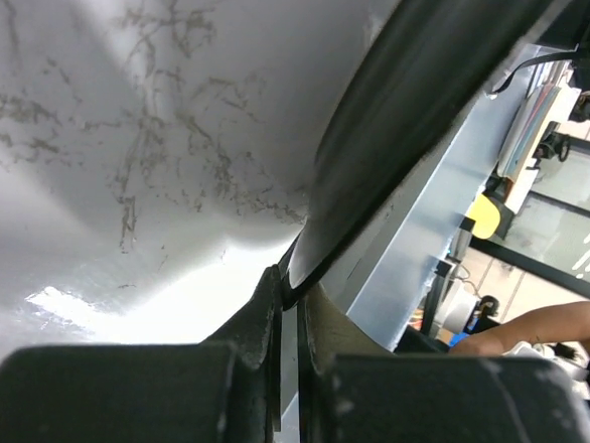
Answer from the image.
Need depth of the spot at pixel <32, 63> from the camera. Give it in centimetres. 8.0 cm.
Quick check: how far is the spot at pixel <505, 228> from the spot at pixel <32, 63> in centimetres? 420.6 cm.
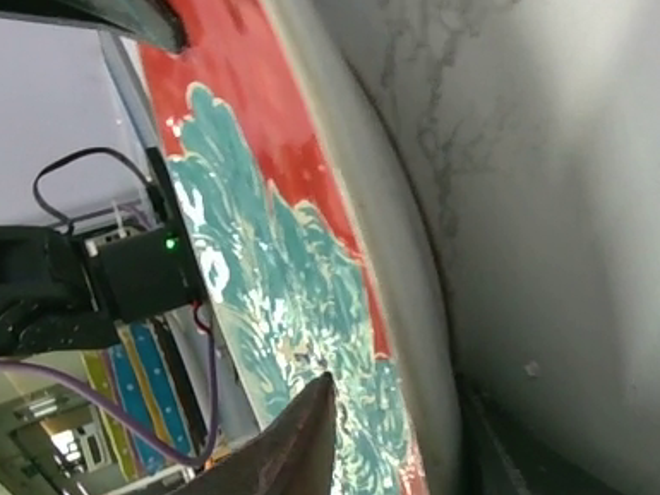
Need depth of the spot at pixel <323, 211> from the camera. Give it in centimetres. 17.3 cm.
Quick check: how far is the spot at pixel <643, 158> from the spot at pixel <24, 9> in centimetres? 22.1 cm.
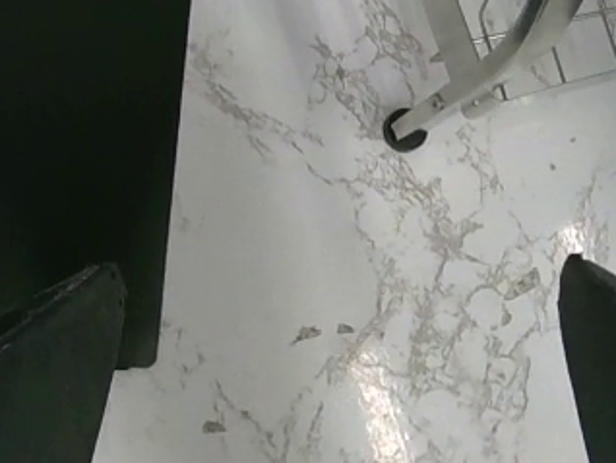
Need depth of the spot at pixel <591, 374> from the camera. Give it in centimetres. 12.9 cm.
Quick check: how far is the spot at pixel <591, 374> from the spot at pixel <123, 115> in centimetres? 28.9 cm.
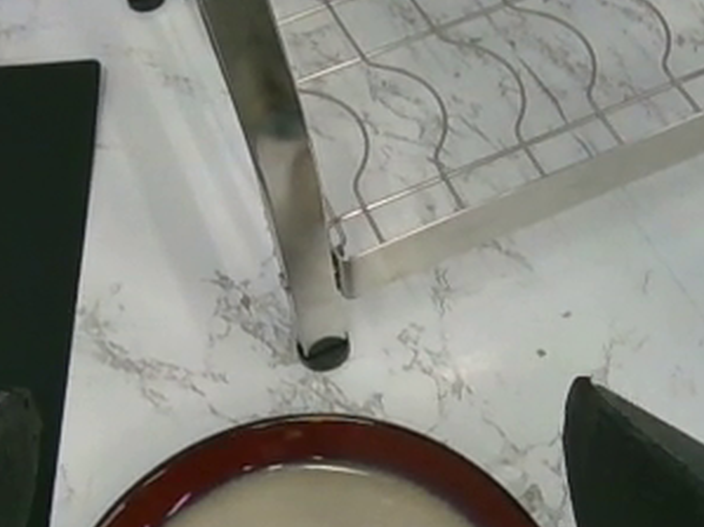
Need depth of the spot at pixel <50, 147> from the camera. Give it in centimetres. 48.2 cm.
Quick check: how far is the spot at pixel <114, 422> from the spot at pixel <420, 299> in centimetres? 14.8 cm.
